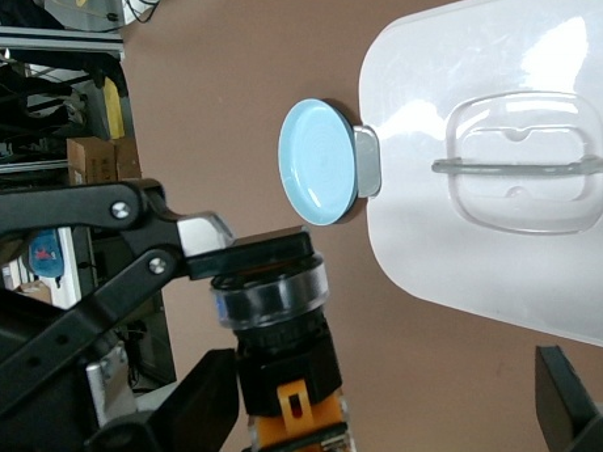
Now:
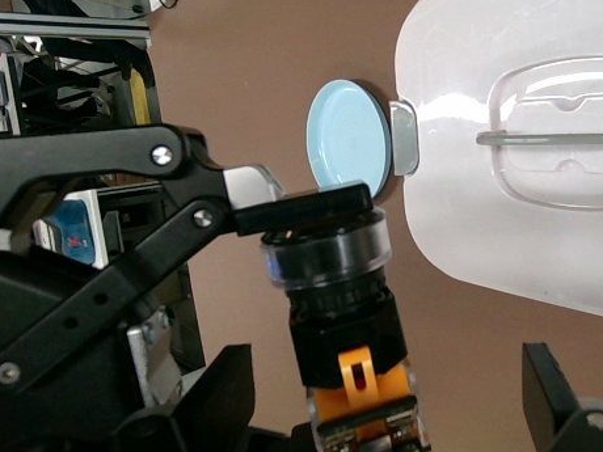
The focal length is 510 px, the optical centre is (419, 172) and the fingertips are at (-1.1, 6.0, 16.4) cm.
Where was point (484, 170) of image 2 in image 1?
[441, 195]
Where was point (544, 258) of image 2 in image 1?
[495, 278]
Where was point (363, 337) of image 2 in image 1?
[299, 371]
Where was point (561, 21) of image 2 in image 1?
[510, 58]
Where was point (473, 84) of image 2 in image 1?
[431, 113]
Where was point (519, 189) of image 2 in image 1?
[473, 213]
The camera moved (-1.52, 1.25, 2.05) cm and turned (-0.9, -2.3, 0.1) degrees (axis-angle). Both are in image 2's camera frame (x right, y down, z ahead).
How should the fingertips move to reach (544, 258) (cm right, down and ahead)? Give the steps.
In image 1: (495, 278)
Lens distortion: small
Without the rotation = (495, 278) rotated by (0.9, 2.3, -0.1) degrees = (516, 270)
Disparity in x = 516 - 544 = -28 px
Pixels from centre = 516 - 419 = 97 px
Depth = (focal length * move right - pixels from centre * move ahead) / disparity = (510 * (-1.52) - 97 * 2.05) / (-28) = (-775.2 - 198.85) / (-28) = -974.05 / (-28) = 34.8 cm
Right of the camera = (x - centre x) * depth / focal length = (544 - 419) * 34.8 / 510 = 8.5 cm
Down from the camera = (y - centre y) * depth / focal length = (258 - 172) * 34.8 / 510 = 5.9 cm
From the fingertips = (right, down, depth) - fingertips = (8.5, 5.9, 34.8) - (-1.1, 6.0, 16.4) = (9.6, -0.1, 18.4) cm
Between the fingers? no
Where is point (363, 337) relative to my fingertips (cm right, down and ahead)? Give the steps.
In image 1: (299, 371)
Lens distortion: small
Without the rotation = (299, 371) rotated by (0.9, 2.3, -0.1) degrees = (321, 360)
Disparity in x = 321 - 363 = -42 px
Pixels from centre = 321 - 419 = -98 px
Depth = (focal length * move right - pixels from centre * move ahead) / disparity = (510 * (-1.52) - (-98) * 2.05) / (-42) = (-775.2 - (-200.9)) / (-42) = -574.3 / (-42) = 13.7 cm
Right of the camera = (x - centre x) * depth / focal length = (363 - 419) * 13.7 / 510 = -1.5 cm
Down from the camera = (y - centre y) * depth / focal length = (337 - 172) * 13.7 / 510 = 4.4 cm
From the fingertips = (right, down, depth) - fingertips = (-1.5, 4.4, 13.7) - (-1.1, 6.0, 16.4) = (-0.4, -1.6, -2.7) cm
Between the fingers? no
